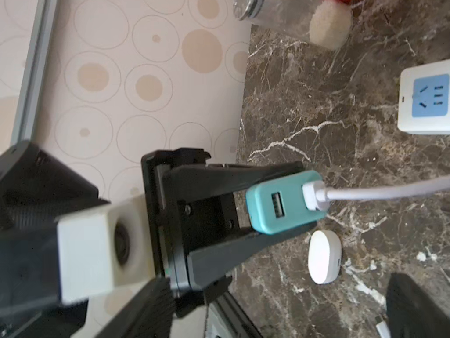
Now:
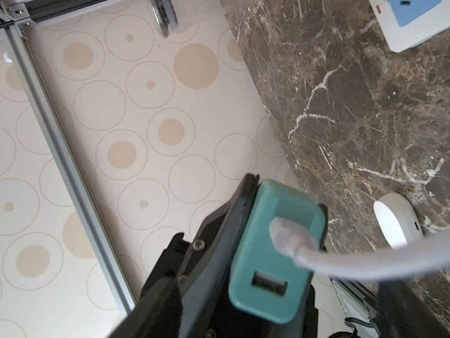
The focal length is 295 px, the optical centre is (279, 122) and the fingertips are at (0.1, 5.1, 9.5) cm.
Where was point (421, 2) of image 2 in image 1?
[432, 110]
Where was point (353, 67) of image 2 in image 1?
[351, 127]
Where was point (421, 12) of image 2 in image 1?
[429, 115]
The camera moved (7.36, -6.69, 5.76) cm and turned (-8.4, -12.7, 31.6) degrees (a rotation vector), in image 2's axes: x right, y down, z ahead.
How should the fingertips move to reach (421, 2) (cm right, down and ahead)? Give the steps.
Same point in image 1: (432, 110)
Lens distortion: small
With the camera's turn undone = (432, 110) rotated by (8.4, 12.7, -31.6) degrees = (483, -52)
Disparity in x = 483 - 421 = 62 px
Pixels from centre = 483 - 279 = 204 px
Depth = (focal length × move right - pixels from centre × move ahead) / disparity = (295 × 7.36 - 204 × 5.76) / 62 = (2171.2 - 1175.04) / 62 = 996.16 / 62 = 16.1 cm
Right of the camera ≈ 7.7 cm
Down from the camera ≈ -6.1 cm
From the fingertips = (right, down, depth) - fingertips = (7.7, -6.1, 16.1) - (0.1, 5.1, 9.5) = (7.6, -11.2, 6.6) cm
Between the fingers? no
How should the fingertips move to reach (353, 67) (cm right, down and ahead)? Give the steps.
Same point in image 1: (351, 127)
Lens distortion: small
With the camera's turn undone = (351, 127) rotated by (8.4, 12.7, -31.6) degrees = (403, 23)
Disparity in x = 403 - 353 = 50 px
Pixels from centre = 403 - 279 = 124 px
Depth = (focal length × move right - pixels from centre × move ahead) / disparity = (295 × 7.36 - 124 × 5.76) / 50 = (2171.2 - 714.24) / 50 = 1456.96 / 50 = 29.1 cm
Right of the camera ≈ 7.4 cm
Down from the camera ≈ -5.1 cm
From the fingertips = (right, down, depth) - fingertips = (7.4, -5.1, 29.1) - (0.1, 5.1, 9.5) = (7.3, -10.2, 19.6) cm
Between the fingers? no
